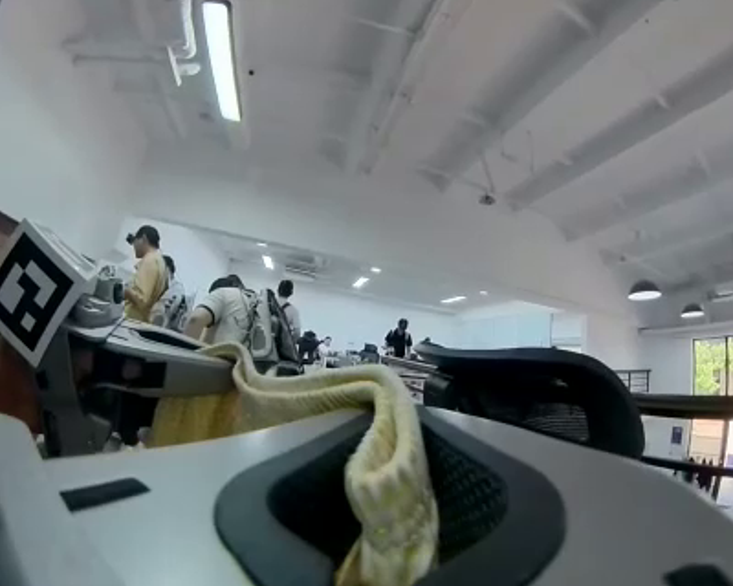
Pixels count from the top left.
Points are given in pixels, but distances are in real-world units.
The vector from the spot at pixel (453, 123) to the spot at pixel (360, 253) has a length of 2.2 m.
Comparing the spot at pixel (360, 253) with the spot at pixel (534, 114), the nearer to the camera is the spot at pixel (534, 114).
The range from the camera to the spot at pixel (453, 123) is 2.9 m.
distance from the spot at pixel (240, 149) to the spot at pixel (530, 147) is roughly 4.0 m
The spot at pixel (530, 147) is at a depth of 3.0 m.
